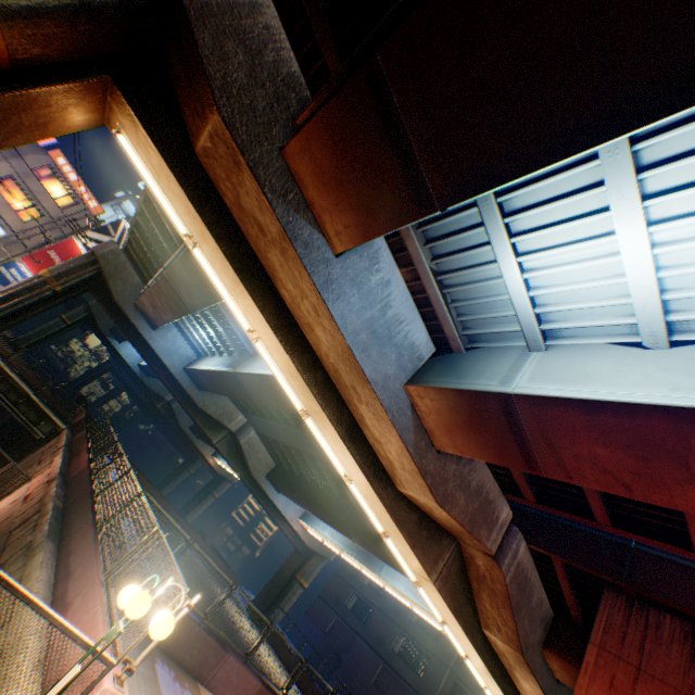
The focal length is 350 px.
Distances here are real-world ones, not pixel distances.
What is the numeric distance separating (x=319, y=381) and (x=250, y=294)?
259 cm

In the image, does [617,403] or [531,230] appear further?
[531,230]

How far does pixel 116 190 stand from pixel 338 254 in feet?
220

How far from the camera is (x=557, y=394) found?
5516mm

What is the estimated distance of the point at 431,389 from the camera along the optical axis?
7539 mm

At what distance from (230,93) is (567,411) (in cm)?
754

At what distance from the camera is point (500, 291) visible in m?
6.93

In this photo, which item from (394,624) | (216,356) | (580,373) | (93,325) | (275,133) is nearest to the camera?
(580,373)

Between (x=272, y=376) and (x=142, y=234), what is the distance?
41.6ft

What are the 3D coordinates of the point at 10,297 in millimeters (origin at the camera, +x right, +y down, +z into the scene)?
(-19907, -2981, 20516)

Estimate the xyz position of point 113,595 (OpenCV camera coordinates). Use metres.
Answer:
(-4.52, 4.79, 6.71)

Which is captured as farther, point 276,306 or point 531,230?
point 276,306

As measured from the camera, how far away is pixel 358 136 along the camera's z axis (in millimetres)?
5164

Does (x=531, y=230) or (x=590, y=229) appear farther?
(x=531, y=230)

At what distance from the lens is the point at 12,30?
471 centimetres

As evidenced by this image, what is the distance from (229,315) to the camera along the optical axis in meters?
17.1

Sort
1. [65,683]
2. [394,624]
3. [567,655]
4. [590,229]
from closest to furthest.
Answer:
[65,683] < [590,229] < [567,655] < [394,624]

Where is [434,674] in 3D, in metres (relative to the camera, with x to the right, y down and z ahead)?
(7.49, 28.04, 29.77)

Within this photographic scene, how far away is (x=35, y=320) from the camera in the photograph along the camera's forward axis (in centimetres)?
6384

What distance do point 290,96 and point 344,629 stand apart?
46.1 meters

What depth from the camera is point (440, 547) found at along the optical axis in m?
10.9

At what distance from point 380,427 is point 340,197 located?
16.9ft

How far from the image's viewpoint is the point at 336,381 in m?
8.46
